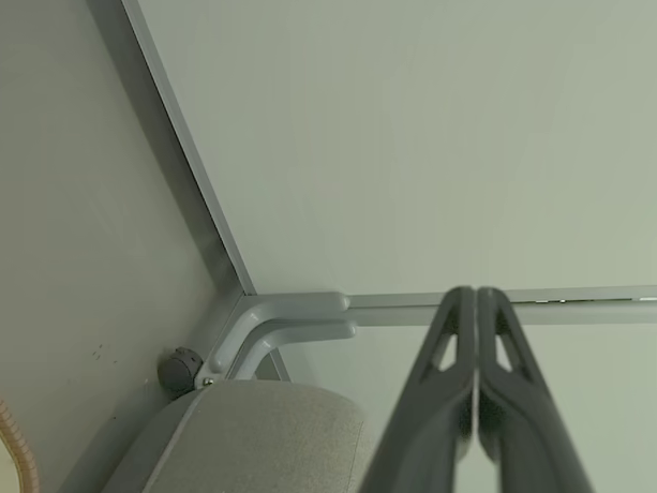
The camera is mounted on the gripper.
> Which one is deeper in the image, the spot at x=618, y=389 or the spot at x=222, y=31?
the spot at x=618, y=389
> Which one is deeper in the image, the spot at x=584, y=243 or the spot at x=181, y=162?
the spot at x=181, y=162
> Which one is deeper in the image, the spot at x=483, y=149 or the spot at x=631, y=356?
the spot at x=631, y=356
